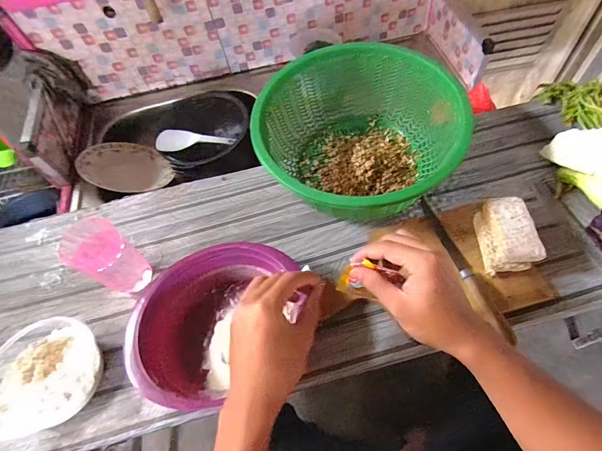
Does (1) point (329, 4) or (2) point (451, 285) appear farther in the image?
(1) point (329, 4)

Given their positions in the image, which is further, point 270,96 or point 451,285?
point 270,96

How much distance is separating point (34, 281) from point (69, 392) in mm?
233

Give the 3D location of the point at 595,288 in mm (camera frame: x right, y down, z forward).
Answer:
(426, 91, 472)

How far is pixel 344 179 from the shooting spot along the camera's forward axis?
0.603m

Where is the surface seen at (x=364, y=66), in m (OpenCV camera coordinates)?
(0.119, -0.293, 0.631)

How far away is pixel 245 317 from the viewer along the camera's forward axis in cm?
33.5

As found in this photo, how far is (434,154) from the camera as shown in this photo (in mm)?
600

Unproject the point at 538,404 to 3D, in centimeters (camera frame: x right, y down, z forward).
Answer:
(22.1, 16.7, 30.8)

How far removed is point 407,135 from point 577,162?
0.285 metres

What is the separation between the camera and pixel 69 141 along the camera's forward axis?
0.847m

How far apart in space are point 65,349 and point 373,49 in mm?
684

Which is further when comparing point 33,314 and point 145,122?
point 145,122

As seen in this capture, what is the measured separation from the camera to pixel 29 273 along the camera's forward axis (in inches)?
24.11

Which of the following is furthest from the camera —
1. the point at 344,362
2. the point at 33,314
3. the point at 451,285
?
the point at 33,314

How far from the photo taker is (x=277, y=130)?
2.035 feet

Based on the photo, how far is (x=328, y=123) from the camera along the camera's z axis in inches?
26.80

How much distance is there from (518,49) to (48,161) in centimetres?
148.3

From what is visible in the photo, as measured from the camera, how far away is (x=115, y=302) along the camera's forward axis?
0.573 meters

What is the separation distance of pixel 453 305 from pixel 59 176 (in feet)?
2.715

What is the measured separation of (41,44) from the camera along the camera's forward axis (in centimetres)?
80.3

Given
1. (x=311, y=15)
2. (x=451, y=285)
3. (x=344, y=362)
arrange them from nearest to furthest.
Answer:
(x=451, y=285), (x=344, y=362), (x=311, y=15)

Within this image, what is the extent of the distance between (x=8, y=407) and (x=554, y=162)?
89.0cm
